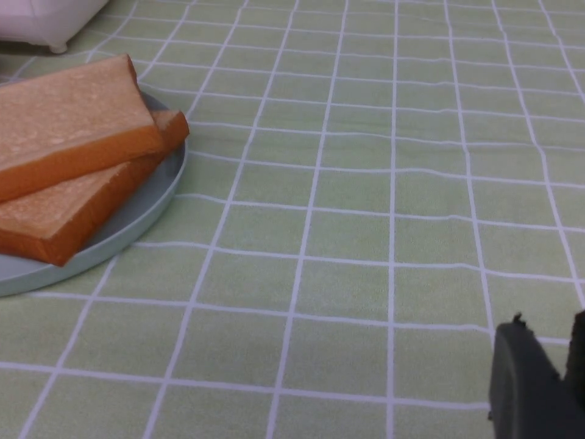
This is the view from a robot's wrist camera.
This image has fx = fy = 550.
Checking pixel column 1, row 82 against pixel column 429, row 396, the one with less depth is pixel column 429, row 396.
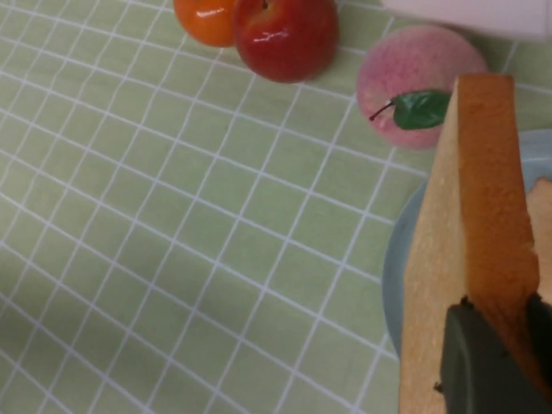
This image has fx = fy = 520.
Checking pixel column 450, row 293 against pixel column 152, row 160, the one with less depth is pixel column 450, row 293.
